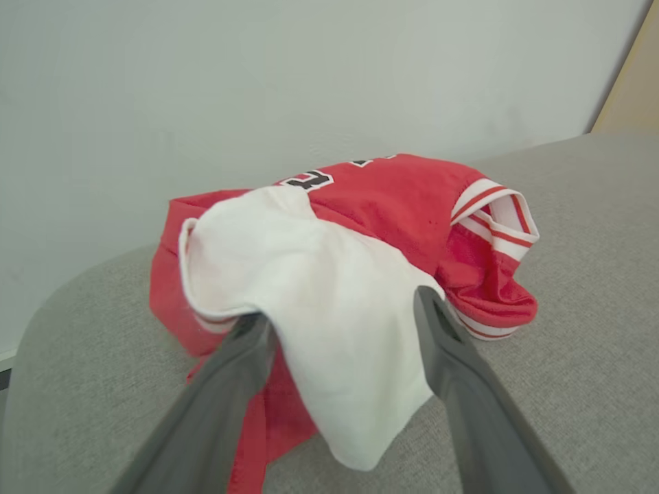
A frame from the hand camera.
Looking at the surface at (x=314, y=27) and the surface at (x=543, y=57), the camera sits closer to the surface at (x=314, y=27).
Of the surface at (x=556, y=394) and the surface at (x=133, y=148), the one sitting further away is the surface at (x=133, y=148).
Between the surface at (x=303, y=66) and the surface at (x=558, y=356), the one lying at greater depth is the surface at (x=303, y=66).
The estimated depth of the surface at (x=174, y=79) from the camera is 42.7cm.
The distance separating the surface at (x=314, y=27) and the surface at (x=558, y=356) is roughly 48.3cm.
